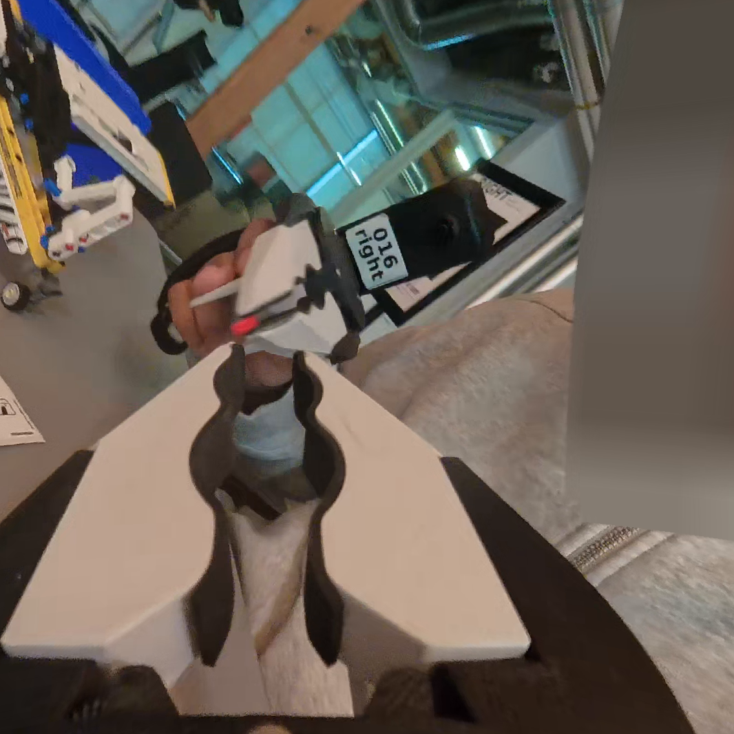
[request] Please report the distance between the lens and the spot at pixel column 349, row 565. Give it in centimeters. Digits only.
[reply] 7.3
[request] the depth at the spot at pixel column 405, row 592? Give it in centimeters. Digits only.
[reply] 7.0
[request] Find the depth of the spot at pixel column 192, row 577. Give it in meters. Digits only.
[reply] 0.066
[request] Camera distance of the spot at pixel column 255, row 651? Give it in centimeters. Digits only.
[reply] 23.6
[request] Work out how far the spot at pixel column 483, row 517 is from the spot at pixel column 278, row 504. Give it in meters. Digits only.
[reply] 0.329
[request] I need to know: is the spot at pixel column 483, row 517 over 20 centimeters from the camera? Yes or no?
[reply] No.
